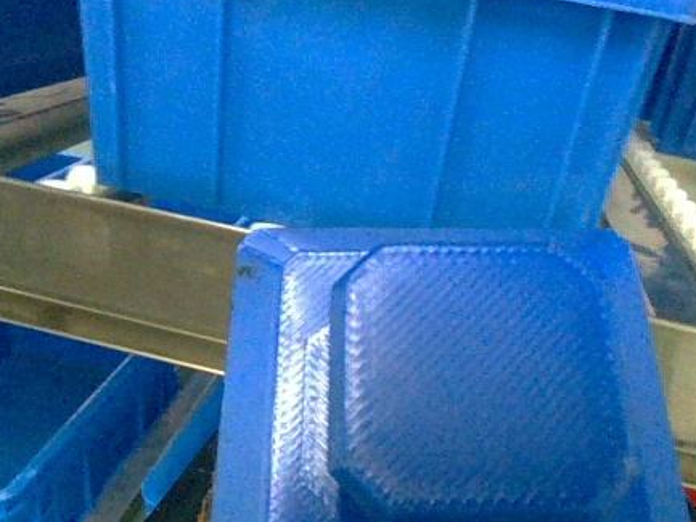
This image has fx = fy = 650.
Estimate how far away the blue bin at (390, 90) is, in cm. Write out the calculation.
Physical size ≈ 29.8 cm
Opposite edges: (85, 42), (629, 128)
Size in pixels = √((629 − 85)² + (128 − 42)²) = 551 px
Distance from the camera = focal length × physical size / size in pixels = 650 × 29.8 / 551 = 35.2 cm
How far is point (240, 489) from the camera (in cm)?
6.4
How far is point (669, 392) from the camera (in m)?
0.342
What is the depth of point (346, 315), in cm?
6.5
